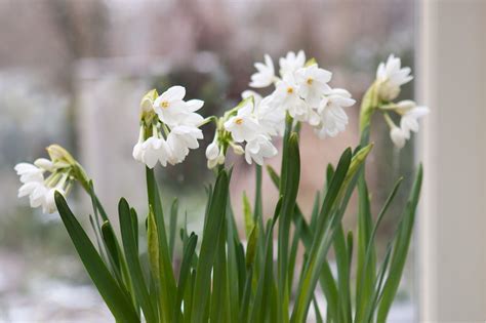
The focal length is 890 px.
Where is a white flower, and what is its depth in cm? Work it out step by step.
Pixel: (333, 113)
Opposite edges: (323, 137), (342, 89)
Span in the image = √((342 − 323)² + (137 − 89)²) = 52 px
Physical span ≈ 4.0 cm
Distance = focal length × physical span ÷ span in the image = 890 × 4.0 ÷ 52 = 68.5 cm
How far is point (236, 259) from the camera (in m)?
0.710
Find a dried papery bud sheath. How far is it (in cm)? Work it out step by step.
Pixel: (368, 107)
Opposite edges: (361, 133), (375, 82)
Span in the image = √((375 − 361)² + (133 − 82)²) = 53 px
Physical span ≈ 4.5 cm
Distance = focal length × physical span ÷ span in the image = 890 × 4.5 ÷ 53 = 75.6 cm
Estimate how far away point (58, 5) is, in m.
0.964
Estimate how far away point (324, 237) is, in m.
0.734
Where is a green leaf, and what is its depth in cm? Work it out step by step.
Pixel: (287, 215)
Opposite edges: (283, 316), (293, 133)
Span in the image = √((293 − 283)² + (316 − 133)²) = 183 px
Physical span ≈ 14.0 cm
Distance = focal length × physical span ÷ span in the image = 890 × 14.0 ÷ 183 = 68.1 cm
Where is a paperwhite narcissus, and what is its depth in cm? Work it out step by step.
Pixel: (171, 127)
Opposite edges: (151, 167), (185, 88)
Span in the image = √((185 − 151)² + (167 − 88)²) = 86 px
Physical span ≈ 6.2 cm
Distance = focal length × physical span ÷ span in the image = 890 × 6.2 ÷ 86 = 64.2 cm
